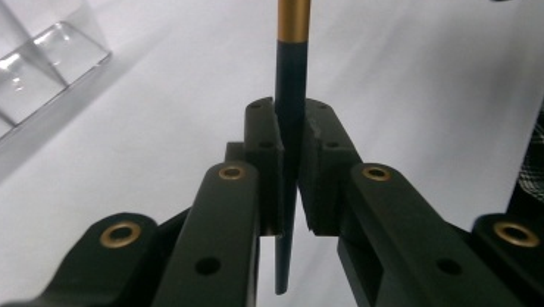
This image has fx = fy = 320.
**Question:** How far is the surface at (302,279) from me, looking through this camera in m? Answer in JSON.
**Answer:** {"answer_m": 0.182}

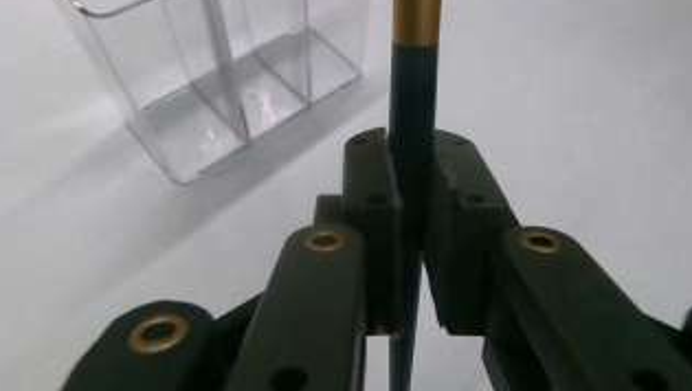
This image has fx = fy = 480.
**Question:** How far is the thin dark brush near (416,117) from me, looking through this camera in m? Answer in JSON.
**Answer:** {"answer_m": 0.098}

